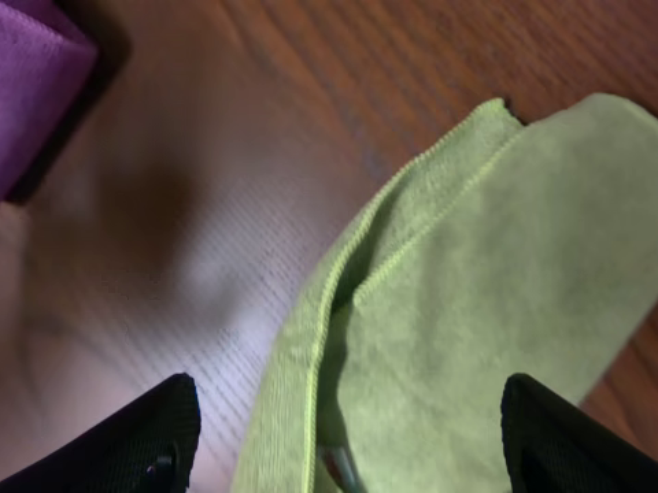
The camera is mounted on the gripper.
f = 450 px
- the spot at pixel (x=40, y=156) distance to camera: 10.7 in
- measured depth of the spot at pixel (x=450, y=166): 8.2 in
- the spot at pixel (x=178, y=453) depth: 3.4 in
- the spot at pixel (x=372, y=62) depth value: 8.6 in
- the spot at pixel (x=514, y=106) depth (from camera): 8.0 in
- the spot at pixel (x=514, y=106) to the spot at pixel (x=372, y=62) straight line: 2.8 in
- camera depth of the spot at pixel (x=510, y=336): 7.6 in
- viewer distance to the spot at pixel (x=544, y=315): 7.5 in
